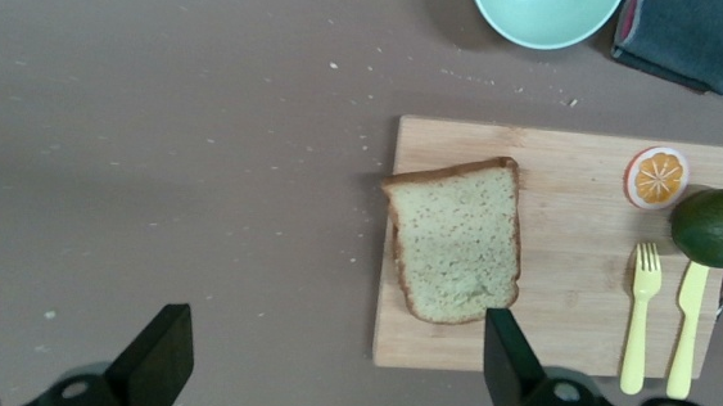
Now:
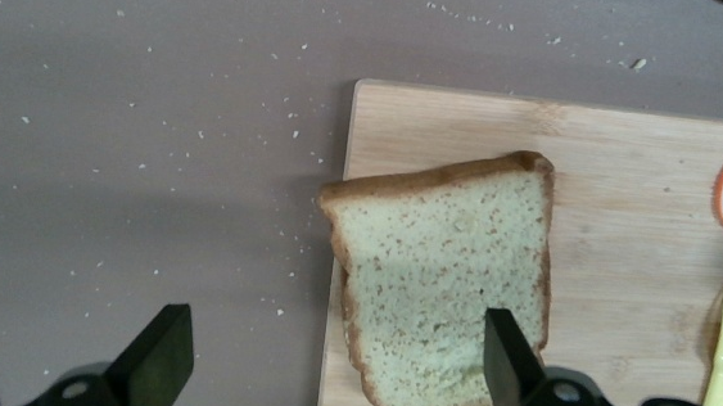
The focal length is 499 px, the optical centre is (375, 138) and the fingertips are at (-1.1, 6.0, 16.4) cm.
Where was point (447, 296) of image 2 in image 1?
[457, 244]
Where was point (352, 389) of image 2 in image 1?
[399, 309]
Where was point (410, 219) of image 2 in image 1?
[434, 196]
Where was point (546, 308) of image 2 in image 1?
[518, 253]
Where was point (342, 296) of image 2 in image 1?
[393, 244]
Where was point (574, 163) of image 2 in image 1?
[533, 163]
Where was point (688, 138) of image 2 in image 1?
[604, 147]
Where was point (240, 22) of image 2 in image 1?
[334, 83]
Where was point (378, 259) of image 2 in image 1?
[415, 220]
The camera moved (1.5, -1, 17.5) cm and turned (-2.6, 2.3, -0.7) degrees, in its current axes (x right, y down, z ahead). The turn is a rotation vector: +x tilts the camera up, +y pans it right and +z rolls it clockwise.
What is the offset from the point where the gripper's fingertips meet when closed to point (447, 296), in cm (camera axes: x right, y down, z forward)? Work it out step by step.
Same point in image 1: (457, 244)
Lens distortion: small
Without the rotation = (457, 244) rotated by (2.6, -2.3, 0.7) degrees = (435, 221)
Parallax in y = 221 - 296 = -75 px
Pixels from centre = 221 - 138 = 83 px
Depth = (focal length · move down - pixels from centre · move ahead) / parallax = (499 · (-1) - 83 · 17.5) / (-75) = (-499 - 1452.5) / (-75) = -1951.5 / (-75) = 26.0 cm
Right of the camera = (x - centre x) · depth / focal length = (447 - 375) · 26.0 / 499 = 3.8 cm
Down from the camera = (y - centre y) · depth / focal length = (296 - 138) · 26.0 / 499 = 8.2 cm
From the fingertips = (right, down, depth) - fingertips = (3.8, 8.2, 26.0) - (-1.1, 6.0, 16.4) = (4.9, 2.2, 9.6) cm
Between the fingers? no
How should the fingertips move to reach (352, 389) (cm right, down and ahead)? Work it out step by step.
Same point in image 1: (399, 309)
Lens distortion: small
Without the rotation = (399, 309) rotated by (2.6, -2.3, 0.7) degrees = (377, 284)
Parallax in y = 284 - 389 = -105 px
Pixels from centre = 284 - 138 = 146 px
Depth = (focal length · move down - pixels from centre · move ahead) / parallax = (499 · (-1) - 146 · 17.5) / (-105) = (-499 - 2555) / (-105) = -3054 / (-105) = 29.1 cm
Right of the camera ≈ -1.4 cm
Down from the camera ≈ 14.8 cm
From the fingertips = (right, down, depth) - fingertips = (-1.4, 14.8, 29.1) - (-1.1, 6.0, 16.4) = (-0.3, 8.8, 12.7) cm
Between the fingers? no
